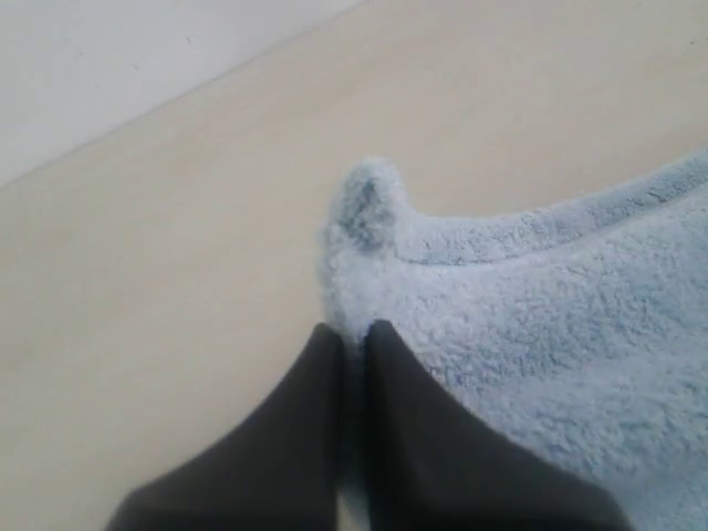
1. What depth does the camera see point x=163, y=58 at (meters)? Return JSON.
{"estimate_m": 0.488}
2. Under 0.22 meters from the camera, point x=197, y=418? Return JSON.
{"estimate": false}
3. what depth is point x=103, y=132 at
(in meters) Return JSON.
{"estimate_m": 0.518}
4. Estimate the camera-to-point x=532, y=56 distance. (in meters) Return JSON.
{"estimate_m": 0.421}
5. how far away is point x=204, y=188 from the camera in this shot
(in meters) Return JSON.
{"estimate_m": 0.443}
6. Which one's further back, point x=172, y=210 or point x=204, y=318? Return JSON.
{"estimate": "point x=172, y=210"}
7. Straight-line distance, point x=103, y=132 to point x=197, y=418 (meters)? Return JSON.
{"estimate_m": 0.314}
